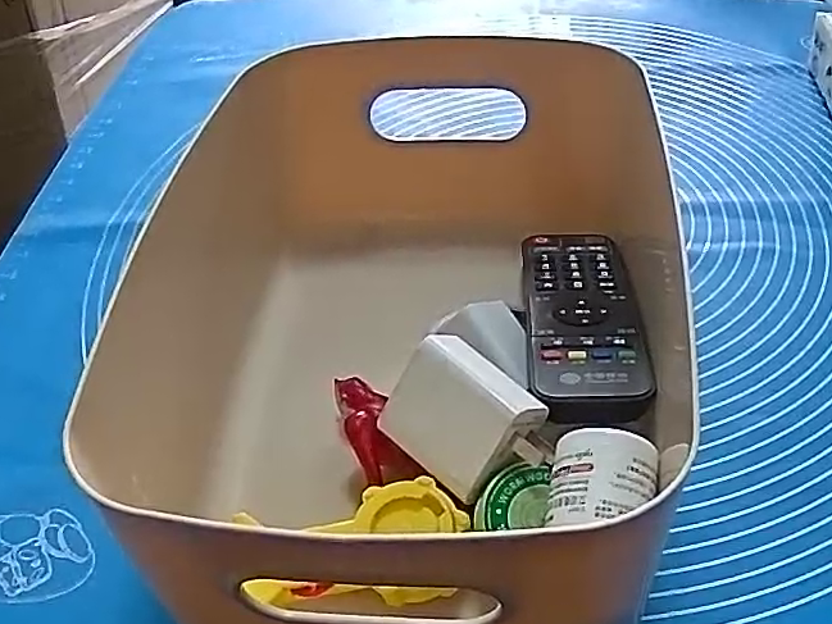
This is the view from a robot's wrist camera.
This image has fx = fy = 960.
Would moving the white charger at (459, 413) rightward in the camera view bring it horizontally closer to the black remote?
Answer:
yes
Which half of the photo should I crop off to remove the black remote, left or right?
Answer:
right
